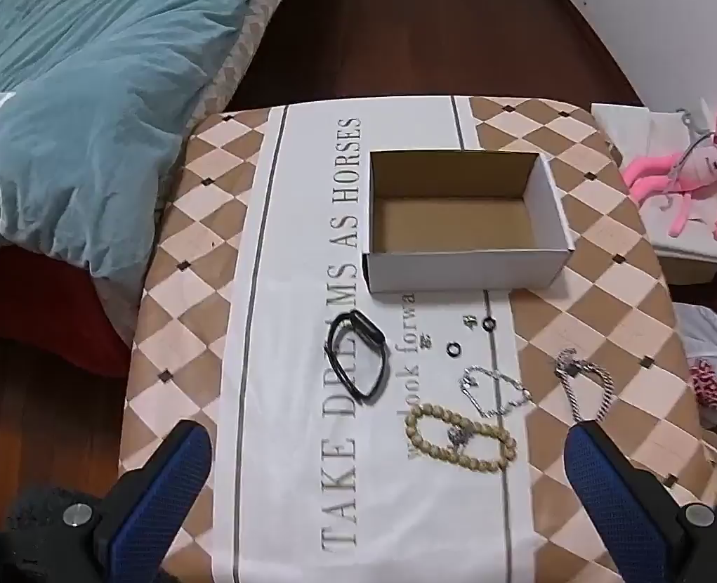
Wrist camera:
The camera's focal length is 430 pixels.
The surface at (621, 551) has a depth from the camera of 0.068 m.
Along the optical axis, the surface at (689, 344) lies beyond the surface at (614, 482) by 0.584 m.
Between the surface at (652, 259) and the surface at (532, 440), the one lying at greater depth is the surface at (652, 259).
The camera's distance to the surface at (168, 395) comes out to 0.375 m.
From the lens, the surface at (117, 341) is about 0.544 m away.
